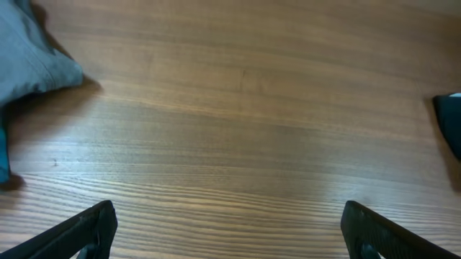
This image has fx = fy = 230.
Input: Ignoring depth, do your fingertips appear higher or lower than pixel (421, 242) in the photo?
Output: Higher
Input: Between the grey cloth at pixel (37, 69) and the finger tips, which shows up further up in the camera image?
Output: The grey cloth at pixel (37, 69)
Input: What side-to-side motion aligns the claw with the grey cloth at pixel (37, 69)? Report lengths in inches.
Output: Left 9.7 inches
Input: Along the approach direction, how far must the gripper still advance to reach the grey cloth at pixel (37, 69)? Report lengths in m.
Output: 0.228 metres
